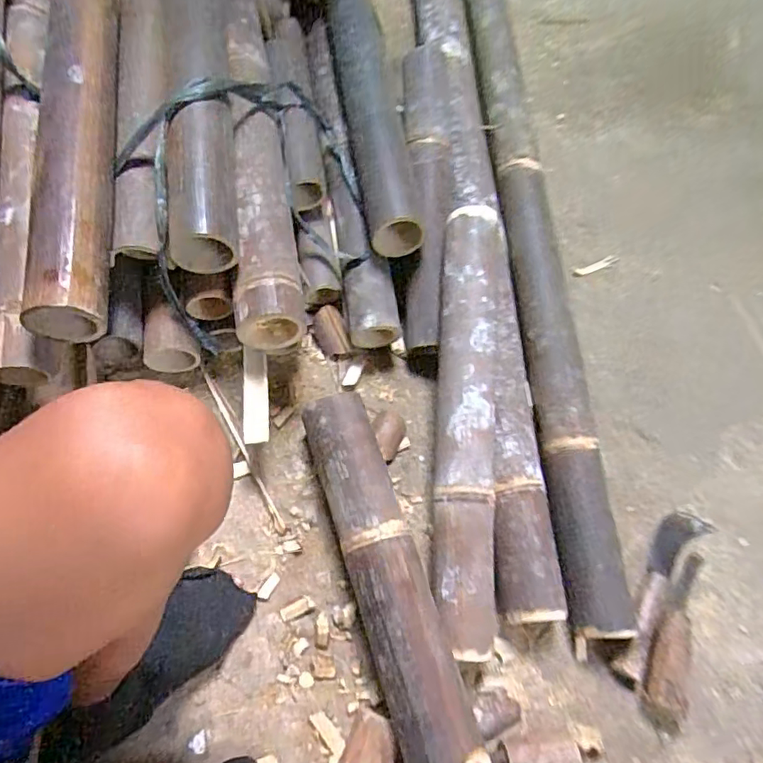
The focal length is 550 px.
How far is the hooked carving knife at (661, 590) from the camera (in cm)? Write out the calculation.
Edges: (690, 512), (628, 686)
Real size across the view ≈ 22.8 cm
Size in pixels = √((690 - 628)² + (686 - 512)²) = 185 px
Depth = focal length × real size / size in pixels = 550 × 22.8 / 185 = 67.8 cm
